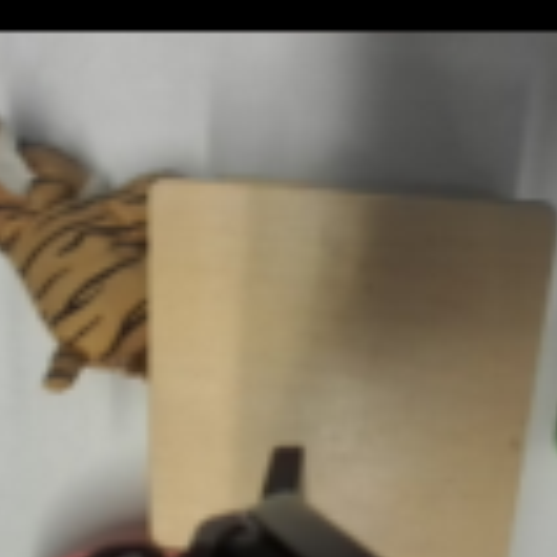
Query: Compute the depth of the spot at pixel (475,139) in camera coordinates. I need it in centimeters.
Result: 33.0 centimeters
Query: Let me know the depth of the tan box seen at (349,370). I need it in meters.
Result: 0.245 meters
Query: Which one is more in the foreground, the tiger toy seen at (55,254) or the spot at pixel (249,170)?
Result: the tiger toy seen at (55,254)
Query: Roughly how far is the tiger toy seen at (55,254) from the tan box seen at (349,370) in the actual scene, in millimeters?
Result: 142 millimeters
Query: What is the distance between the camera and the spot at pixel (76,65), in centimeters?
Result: 35.3 centimeters
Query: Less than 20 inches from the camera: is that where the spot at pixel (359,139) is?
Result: yes
